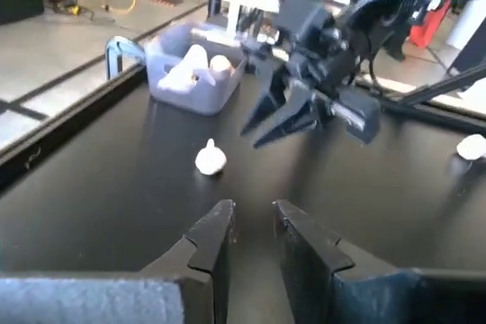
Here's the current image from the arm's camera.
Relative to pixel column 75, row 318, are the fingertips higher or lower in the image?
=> Higher.
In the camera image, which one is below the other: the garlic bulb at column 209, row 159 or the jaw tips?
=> The jaw tips.
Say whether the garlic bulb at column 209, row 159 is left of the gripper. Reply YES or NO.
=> YES.
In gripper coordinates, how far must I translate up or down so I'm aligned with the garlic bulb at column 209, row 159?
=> 2.4 in down.
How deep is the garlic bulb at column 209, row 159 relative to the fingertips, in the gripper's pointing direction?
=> 9.6 in.
